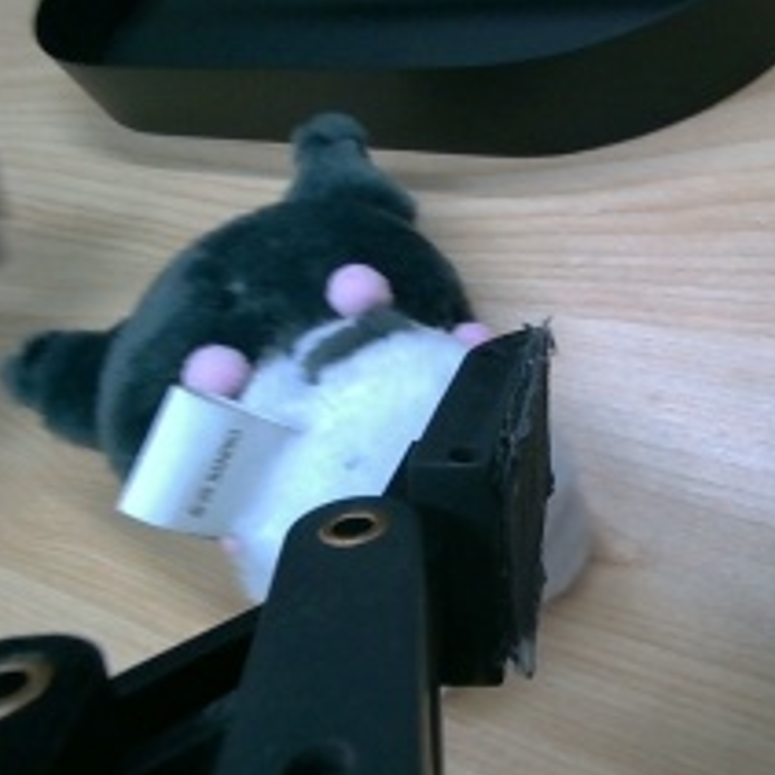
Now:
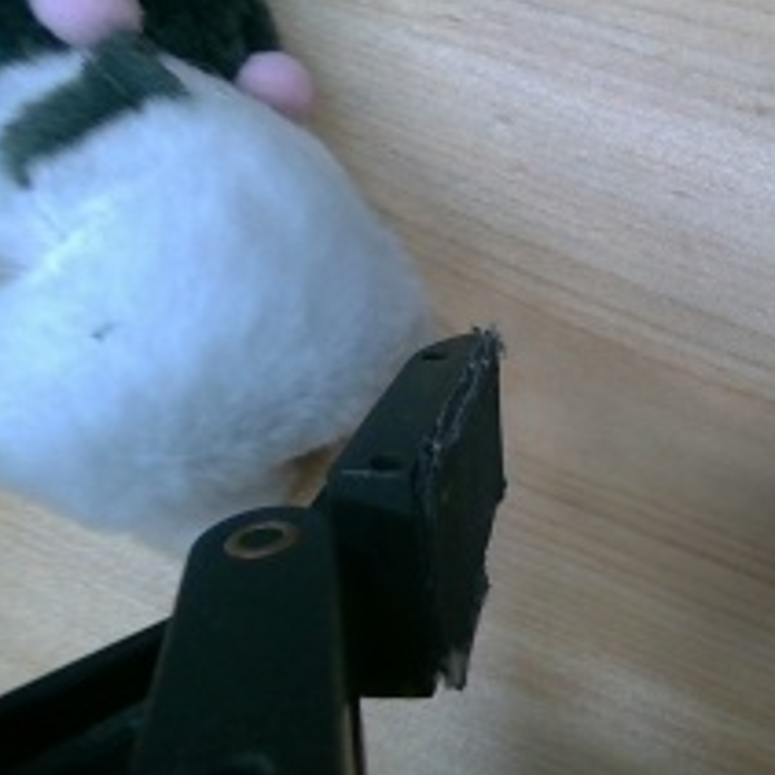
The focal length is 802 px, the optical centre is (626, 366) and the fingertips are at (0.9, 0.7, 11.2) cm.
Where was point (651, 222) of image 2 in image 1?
[765, 420]
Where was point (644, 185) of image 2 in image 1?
[757, 394]
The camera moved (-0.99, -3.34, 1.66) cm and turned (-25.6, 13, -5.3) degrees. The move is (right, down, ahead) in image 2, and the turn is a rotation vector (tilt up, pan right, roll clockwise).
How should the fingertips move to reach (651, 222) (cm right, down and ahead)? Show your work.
In image 1: (765, 420)
Lens distortion: small
With the camera's turn undone = (765, 420) rotated by (25.6, -13, 5.3) degrees = (594, 52)
Shift in y = 52 - 222 = -170 px
Pixels from centre = 52 - 366 = -314 px
Depth = (focal length × move down - pixels from centre × move ahead) / shift = (802 × (-3.34) - (-314) × 1.66) / (-170) = (-2678.68 - (-521.24)) / (-170) = -2157.44 / (-170) = 12.7 cm
Right of the camera = (x - centre x) × depth / focal length = (651 - 626) × 12.7 / 802 = 0.4 cm
Down from the camera = (y - centre y) × depth / focal length = (222 - 366) × 12.7 / 802 = -2.3 cm
Offset = (right, down, depth) - fingertips = (0.4, -2.3, 12.7) - (0.9, 0.7, 11.2) = (-0.5, -3.0, 1.5) cm
Between the fingers? no
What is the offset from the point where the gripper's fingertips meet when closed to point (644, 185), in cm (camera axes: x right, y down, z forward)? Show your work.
In image 1: (757, 394)
Lens distortion: small
With the camera's turn undone = (757, 394) rotated by (25.6, -13, 5.3) degrees = (589, 21)
Shift in y = 21 - 185 = -164 px
Pixels from centre = 21 - 366 = -345 px
Depth = (focal length × move down - pixels from centre × move ahead) / shift = (802 × (-3.34) - (-345) × 1.66) / (-164) = (-2678.68 - (-572.7)) / (-164) = -2105.98 / (-164) = 12.8 cm
Right of the camera = (x - centre x) × depth / focal length = (644 - 626) × 12.8 / 802 = 0.3 cm
Down from the camera = (y - centre y) × depth / focal length = (185 - 366) × 12.8 / 802 = -2.9 cm
Offset = (right, down, depth) - fingertips = (0.3, -2.9, 12.8) - (0.9, 0.7, 11.2) = (-0.6, -3.6, 1.6) cm
Between the fingers? no
